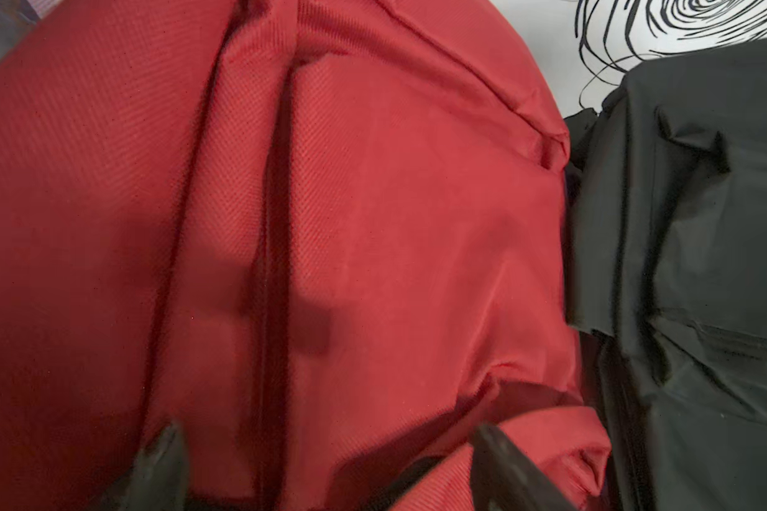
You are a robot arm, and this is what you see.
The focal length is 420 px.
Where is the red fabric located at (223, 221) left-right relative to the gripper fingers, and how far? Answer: Left: 2.6 centimeters.
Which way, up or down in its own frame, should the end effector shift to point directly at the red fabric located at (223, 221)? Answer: Up.
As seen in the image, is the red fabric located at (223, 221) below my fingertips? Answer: No.
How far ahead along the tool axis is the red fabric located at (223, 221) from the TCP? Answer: 2.9 centimeters.
